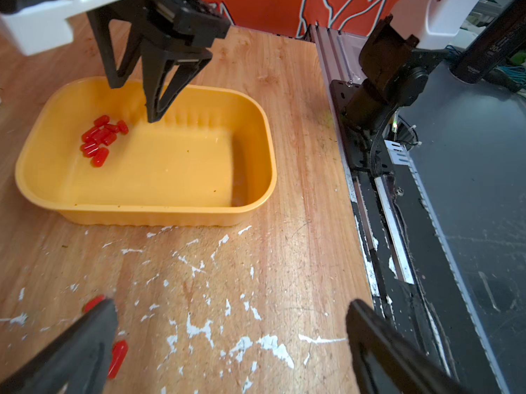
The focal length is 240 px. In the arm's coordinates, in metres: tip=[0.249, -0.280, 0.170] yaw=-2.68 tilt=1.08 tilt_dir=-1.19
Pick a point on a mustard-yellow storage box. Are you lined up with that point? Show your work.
Mustard-yellow storage box: pixel (142, 217)
Where the gripper would land if lowered straight down: (206, 332)
Gap right in the picture ~ -0.069 m
Gap up in the picture ~ 0.089 m
Picture right, in the arm's axes = (cos(yaw), sin(yaw)) = (cos(-2.68), sin(-2.68)) = (-0.895, -0.445)
Picture up, in the arm's axes = (-sin(yaw), cos(yaw)) = (0.445, -0.895)
Move = gap right * picture right + gap up * picture up = -0.069 * (-0.895, -0.445) + 0.089 * (0.445, -0.895) = (0.101, -0.049) m
New position = tip + move = (0.249, -0.280) + (0.101, -0.049) = (0.350, -0.329) m
Length of the move = sqrt(0.101**2 + (-0.049)**2) = 0.112 m
Lined up (within 0.02 m)? 0.112 >= 0.02, so no
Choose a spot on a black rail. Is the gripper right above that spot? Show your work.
Black rail: pixel (390, 228)
Where the gripper would land if lowered straight down: (206, 332)
Gap right in the picture ~ 0.241 m
Gap up in the picture ~ 0.111 m
Picture right, in the arm's axes = (cos(yaw), sin(yaw)) = (cos(-2.68), sin(-2.68)) = (-0.895, -0.445)
Picture up, in the arm's axes = (-sin(yaw), cos(yaw)) = (0.445, -0.895)
Move = gap right * picture right + gap up * picture up = 0.241 * (-0.895, -0.445) + 0.111 * (0.445, -0.895) = (-0.166, -0.207) m
New position = tip + move = (0.249, -0.280) + (-0.166, -0.207) = (0.083, -0.487) m
Length of the move = sqrt((-0.166)**2 + (-0.207)**2) = 0.265 m
Lined up (within 0.02 m)? 0.265 >= 0.02, so no
